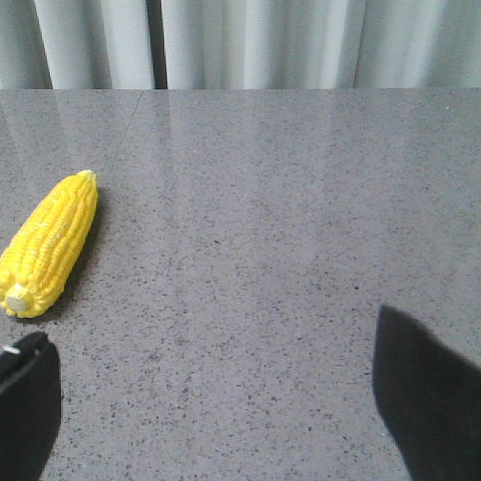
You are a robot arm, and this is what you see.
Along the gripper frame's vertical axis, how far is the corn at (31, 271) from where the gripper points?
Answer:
7.9 centimeters down
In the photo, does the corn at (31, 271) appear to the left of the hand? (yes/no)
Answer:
Yes
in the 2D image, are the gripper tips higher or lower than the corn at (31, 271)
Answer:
Lower
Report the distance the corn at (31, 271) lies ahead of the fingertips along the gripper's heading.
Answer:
~21.7 centimeters
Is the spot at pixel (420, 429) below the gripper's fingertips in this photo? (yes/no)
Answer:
Yes
